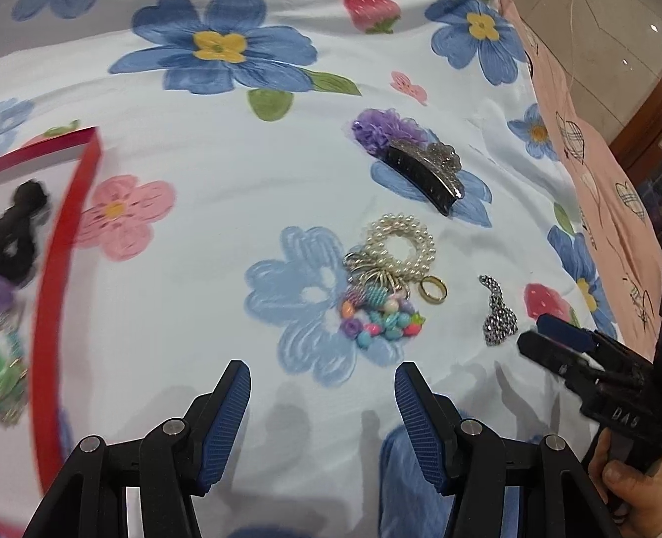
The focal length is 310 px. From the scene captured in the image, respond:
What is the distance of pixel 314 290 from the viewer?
192 millimetres

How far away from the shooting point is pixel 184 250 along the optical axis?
17.6 centimetres

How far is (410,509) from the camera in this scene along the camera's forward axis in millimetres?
115

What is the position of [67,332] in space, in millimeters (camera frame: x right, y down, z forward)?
(-150, 33, 123)

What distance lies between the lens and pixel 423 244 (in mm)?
239

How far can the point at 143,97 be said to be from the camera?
0.232 metres

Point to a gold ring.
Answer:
[431,290]

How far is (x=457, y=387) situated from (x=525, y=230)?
10.76 inches

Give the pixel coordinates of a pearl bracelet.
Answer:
[403, 243]

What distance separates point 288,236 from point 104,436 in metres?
0.169

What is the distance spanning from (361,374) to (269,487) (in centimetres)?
8.3

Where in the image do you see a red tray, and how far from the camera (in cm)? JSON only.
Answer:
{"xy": [67, 261], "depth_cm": 13.9}

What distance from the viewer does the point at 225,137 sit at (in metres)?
0.238

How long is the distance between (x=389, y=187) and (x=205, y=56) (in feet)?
0.966

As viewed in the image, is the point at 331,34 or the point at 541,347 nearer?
the point at 541,347

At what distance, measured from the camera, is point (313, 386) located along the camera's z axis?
15.8cm

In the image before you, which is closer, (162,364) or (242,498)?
(242,498)

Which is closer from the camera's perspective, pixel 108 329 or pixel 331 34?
pixel 108 329

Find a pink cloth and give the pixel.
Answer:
(598,162)

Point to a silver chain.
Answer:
[496, 313]

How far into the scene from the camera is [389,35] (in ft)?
1.430

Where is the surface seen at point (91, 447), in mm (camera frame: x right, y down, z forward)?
(-65, 47, 53)
